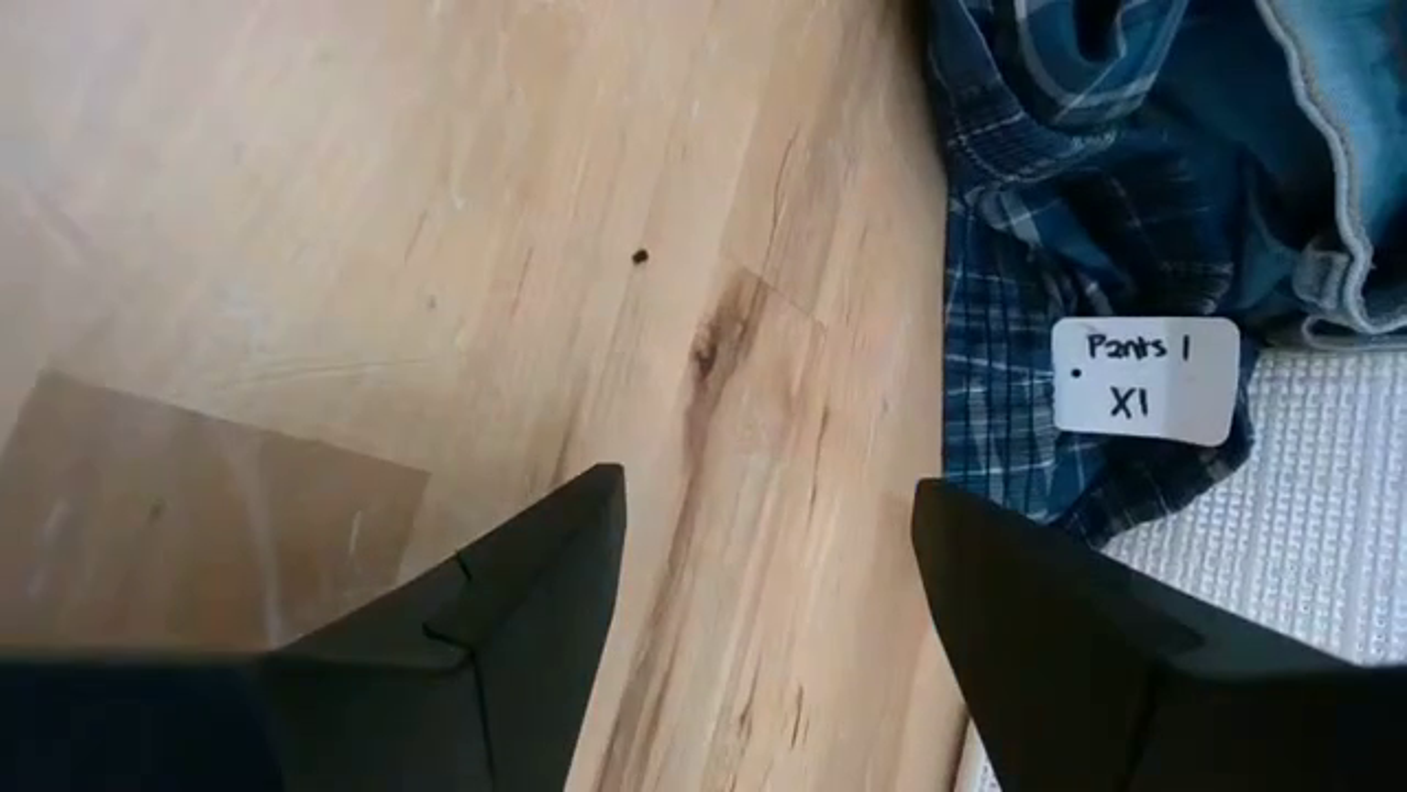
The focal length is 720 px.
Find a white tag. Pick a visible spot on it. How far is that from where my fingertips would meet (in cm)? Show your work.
Where the fingertips would meet: at (770, 520), depth ≈ 10.9 cm
White tag: at (1139, 379), depth ≈ 20.2 cm
Forward = object depth − fingertip depth = 20.2 − 10.9 = 9.3 cm
Right of the fingertips ≈ 11.5 cm
Down from the fingertips ≈ -2.4 cm
Distance = √(forward² + right² + down²) = √(9.3² + 11.5² + (-2.4)²) = 15.0 cm
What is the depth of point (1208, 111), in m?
0.176
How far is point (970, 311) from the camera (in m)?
0.213
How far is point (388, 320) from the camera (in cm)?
9.8
